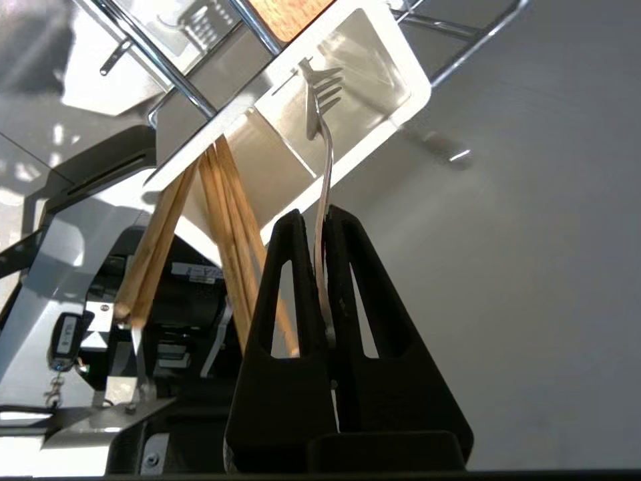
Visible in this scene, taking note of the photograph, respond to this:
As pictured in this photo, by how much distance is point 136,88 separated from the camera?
2.435 ft

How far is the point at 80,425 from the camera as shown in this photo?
1.108ft

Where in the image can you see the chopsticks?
[227,220]

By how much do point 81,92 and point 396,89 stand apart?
0.666 m

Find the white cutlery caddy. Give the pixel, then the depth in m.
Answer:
[415,86], 0.255 m

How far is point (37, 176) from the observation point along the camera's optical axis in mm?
755

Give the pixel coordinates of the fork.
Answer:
(323, 127)

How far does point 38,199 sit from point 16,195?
3.7cm

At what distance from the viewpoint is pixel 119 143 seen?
77.5 centimetres

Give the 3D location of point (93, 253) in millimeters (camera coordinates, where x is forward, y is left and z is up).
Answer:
(595, 328, -19)

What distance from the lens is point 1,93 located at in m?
0.676

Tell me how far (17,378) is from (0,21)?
566 mm

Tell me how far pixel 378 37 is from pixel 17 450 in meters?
0.377

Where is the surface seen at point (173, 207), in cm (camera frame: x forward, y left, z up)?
(23.5, 8.2, 1.8)

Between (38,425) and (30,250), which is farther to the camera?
(30,250)

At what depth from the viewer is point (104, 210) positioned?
1.868 ft

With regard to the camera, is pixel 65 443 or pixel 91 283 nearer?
pixel 65 443

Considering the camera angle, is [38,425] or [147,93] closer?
[38,425]

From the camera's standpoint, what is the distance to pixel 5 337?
0.625 metres

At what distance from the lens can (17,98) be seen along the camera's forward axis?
0.687 meters
